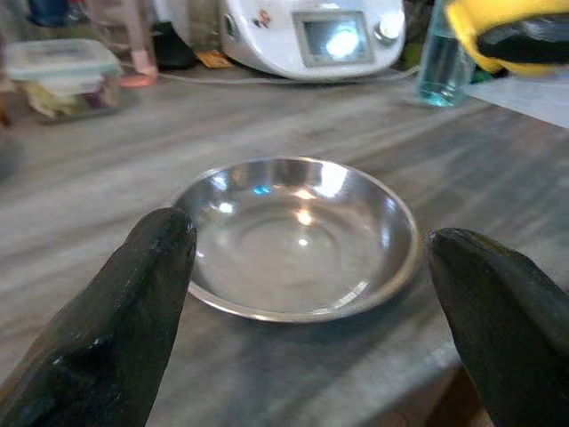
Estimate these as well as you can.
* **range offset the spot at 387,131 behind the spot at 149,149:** 6.0 cm
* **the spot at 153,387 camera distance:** 7.3 cm
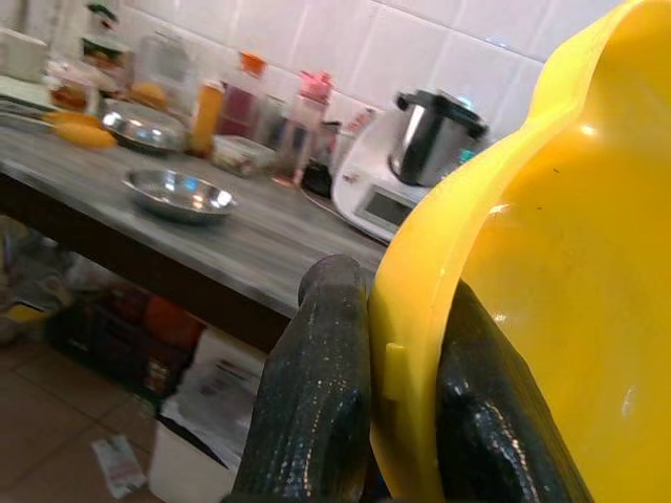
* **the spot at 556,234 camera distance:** 13.3 cm
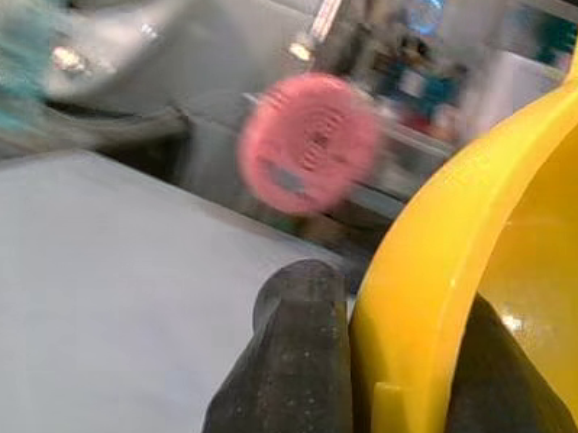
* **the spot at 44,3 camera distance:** 63.3 cm
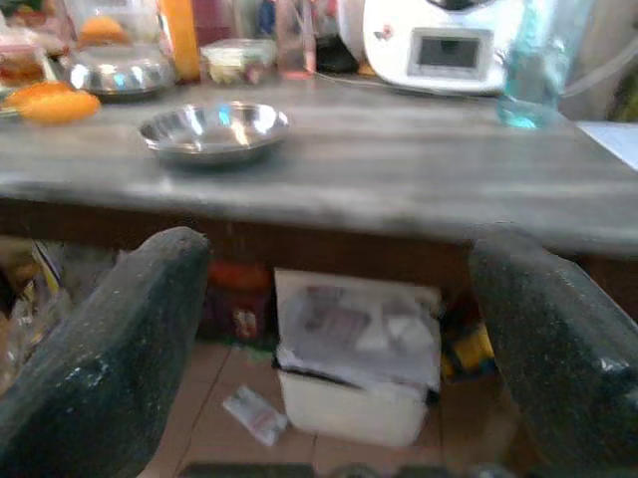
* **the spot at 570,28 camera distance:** 44.1 cm
